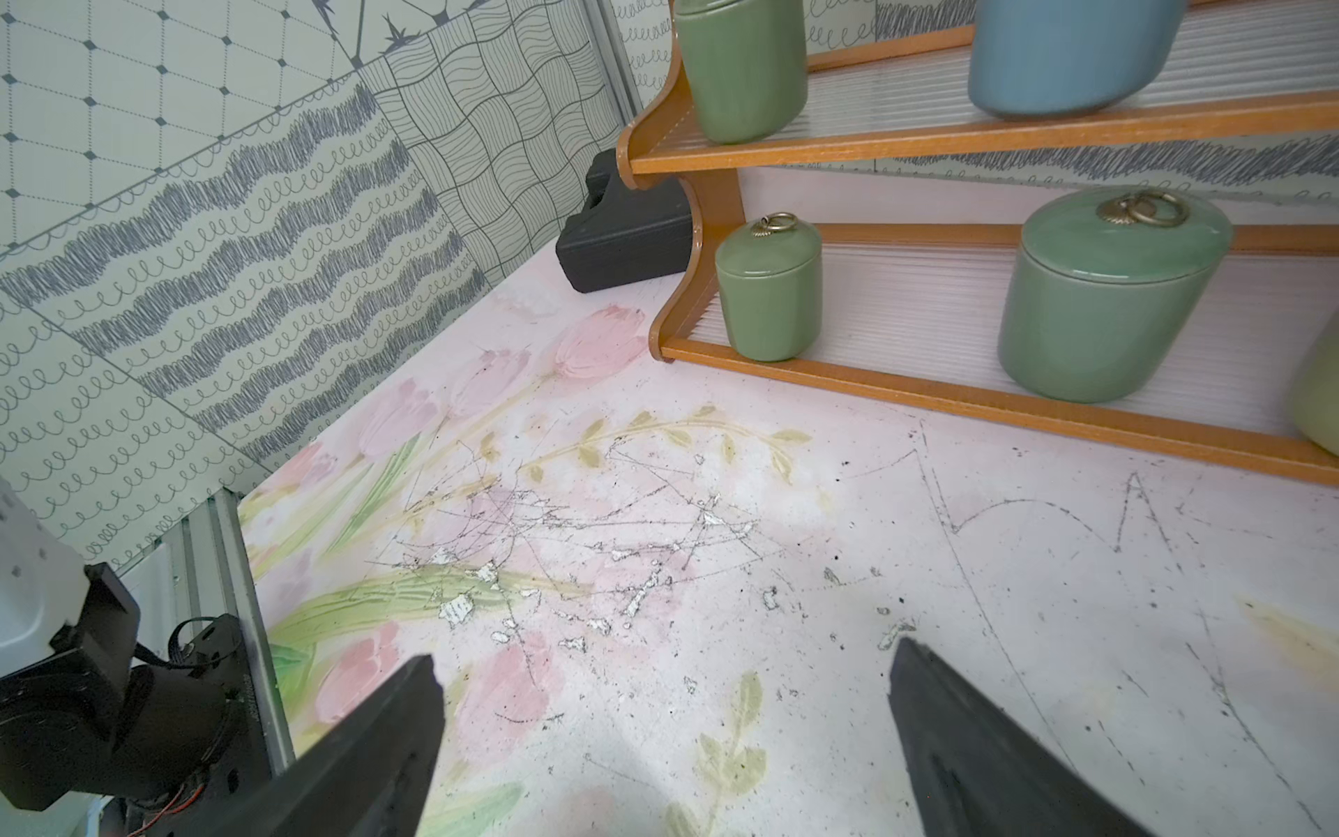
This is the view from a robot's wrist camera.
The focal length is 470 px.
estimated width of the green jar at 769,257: 7 cm.
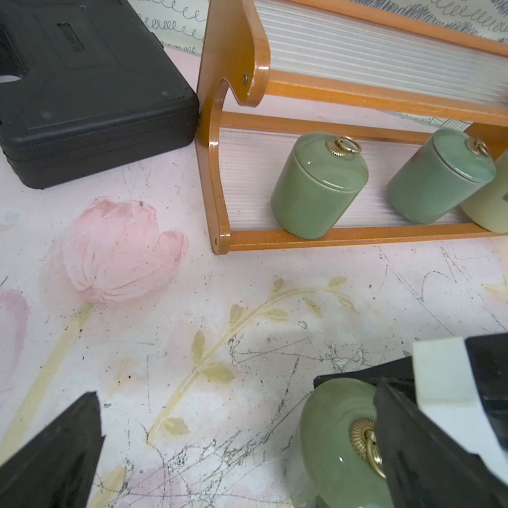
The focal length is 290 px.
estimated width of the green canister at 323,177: 7 cm.
